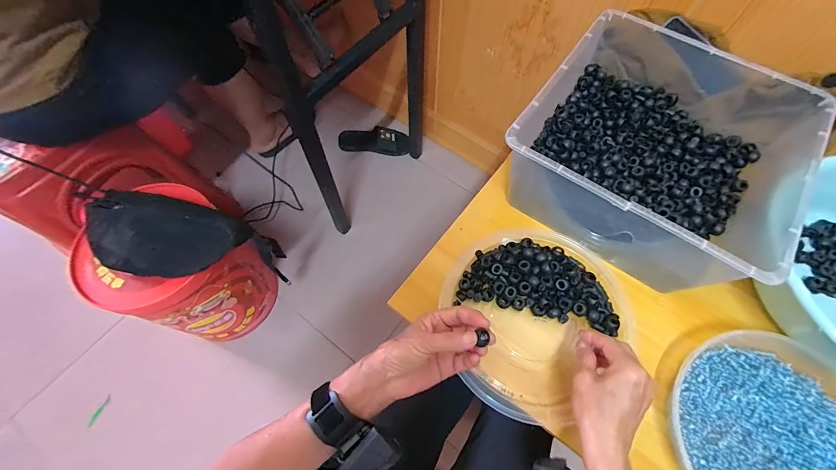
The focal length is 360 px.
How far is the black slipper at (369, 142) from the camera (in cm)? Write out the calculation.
Edge pixels: (338, 137), (409, 144)
Actual span across the view: about 23.6 cm
Span in pixels = sqrt((409 - 338)^2 + (144 - 137)^2) = 71 px
Distance from the camera = focal length * actual span / span in pixels = 360 * 23.6 / 71 = 119.7 cm
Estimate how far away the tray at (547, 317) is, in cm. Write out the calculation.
Edge pixels: (489, 235), (633, 344)
Actual span across the view: about 22.9 cm
Span in pixels = sqrt((633 - 489)^2 + (344 - 235)^2) = 181 px
Distance from the camera = focal length * actual span / span in pixels = 360 * 22.9 / 181 = 45.5 cm
